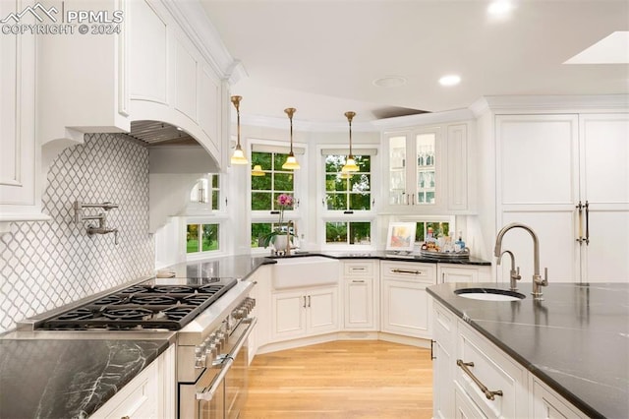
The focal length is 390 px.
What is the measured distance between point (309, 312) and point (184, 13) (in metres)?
2.97

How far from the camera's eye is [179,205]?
110 inches

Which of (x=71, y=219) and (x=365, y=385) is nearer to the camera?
(x=71, y=219)

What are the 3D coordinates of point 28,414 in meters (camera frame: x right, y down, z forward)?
(-0.62, 0.44, 0.85)

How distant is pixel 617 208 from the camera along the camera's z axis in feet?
12.3

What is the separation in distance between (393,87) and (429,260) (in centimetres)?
175

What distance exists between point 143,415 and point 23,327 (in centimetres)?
61

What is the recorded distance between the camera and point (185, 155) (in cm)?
270

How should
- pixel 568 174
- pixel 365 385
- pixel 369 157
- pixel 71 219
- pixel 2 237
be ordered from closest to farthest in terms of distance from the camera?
1. pixel 2 237
2. pixel 71 219
3. pixel 365 385
4. pixel 568 174
5. pixel 369 157

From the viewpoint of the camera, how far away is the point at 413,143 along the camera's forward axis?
4453 mm

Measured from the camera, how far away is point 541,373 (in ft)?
3.47

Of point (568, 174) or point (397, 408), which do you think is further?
point (568, 174)

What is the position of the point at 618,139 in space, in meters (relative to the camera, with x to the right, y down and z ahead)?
(2.89, -0.67, 3.74)

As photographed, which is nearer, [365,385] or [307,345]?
[365,385]

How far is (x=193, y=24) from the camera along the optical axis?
209 centimetres

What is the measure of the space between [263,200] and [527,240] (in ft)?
9.29

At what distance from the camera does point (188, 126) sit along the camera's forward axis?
6.61ft

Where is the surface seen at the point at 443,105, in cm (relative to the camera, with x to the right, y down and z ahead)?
(131, -105, 400)

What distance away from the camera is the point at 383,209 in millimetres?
4672

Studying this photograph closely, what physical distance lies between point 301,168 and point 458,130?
6.15 ft

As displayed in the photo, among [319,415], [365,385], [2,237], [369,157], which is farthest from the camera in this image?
[369,157]

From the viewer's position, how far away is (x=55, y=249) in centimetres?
169

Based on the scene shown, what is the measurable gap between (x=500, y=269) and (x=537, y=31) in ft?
7.18
